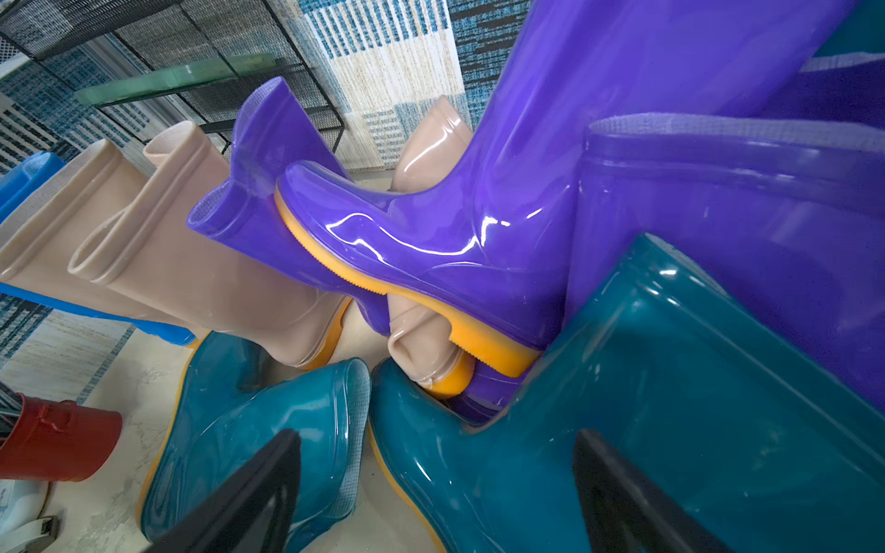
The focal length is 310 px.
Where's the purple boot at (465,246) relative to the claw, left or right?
Right.
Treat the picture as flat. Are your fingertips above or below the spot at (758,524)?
The fingertips appear above the spot at (758,524) in the picture.
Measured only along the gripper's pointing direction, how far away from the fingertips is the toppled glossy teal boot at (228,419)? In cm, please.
It's 15.6 cm.
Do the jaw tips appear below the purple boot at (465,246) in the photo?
Yes.
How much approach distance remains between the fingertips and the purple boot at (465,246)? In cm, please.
Something like 13.1 cm.
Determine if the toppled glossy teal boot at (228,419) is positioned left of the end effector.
Yes
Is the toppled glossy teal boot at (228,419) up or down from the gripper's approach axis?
Move the gripper down.
